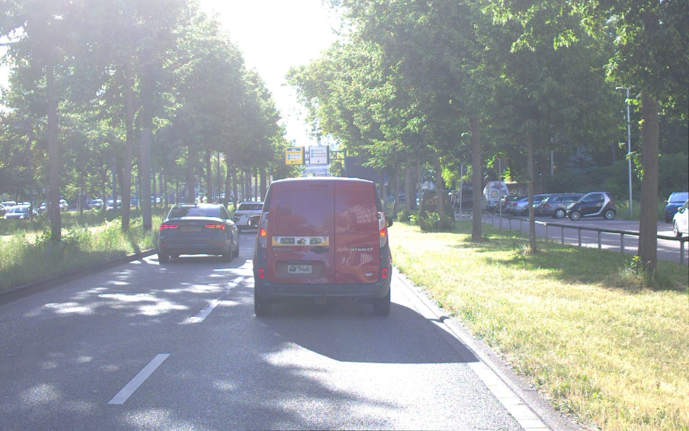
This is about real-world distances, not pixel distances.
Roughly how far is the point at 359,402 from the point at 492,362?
2.57 meters

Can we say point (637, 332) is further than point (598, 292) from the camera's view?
No

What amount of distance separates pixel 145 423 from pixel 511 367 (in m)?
3.73

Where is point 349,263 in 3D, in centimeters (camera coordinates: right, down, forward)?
(9, 62, 1465)

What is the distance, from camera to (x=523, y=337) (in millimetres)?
12333

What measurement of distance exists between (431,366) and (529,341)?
1.28 m

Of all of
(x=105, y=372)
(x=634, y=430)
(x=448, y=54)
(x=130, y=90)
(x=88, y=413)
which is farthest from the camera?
(x=130, y=90)

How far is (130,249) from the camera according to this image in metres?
29.5

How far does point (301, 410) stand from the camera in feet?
28.8

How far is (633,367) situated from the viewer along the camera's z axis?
10.2 metres

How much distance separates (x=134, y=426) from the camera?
8.18m

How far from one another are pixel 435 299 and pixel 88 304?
4980mm

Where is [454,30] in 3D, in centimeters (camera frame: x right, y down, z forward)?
(328, -524, 3593)

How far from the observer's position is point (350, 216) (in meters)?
14.7

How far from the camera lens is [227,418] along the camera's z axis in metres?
8.45

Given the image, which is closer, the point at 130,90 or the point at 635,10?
the point at 635,10

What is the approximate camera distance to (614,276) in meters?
20.8

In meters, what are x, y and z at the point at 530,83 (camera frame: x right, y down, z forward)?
(4.39, -2.96, 28.65)

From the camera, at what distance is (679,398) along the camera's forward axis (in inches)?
340

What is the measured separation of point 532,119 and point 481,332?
1616 centimetres

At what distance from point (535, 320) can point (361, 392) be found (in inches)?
188

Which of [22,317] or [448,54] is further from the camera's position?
[448,54]

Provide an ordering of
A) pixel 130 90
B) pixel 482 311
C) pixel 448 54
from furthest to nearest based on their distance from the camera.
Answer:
pixel 130 90 → pixel 448 54 → pixel 482 311
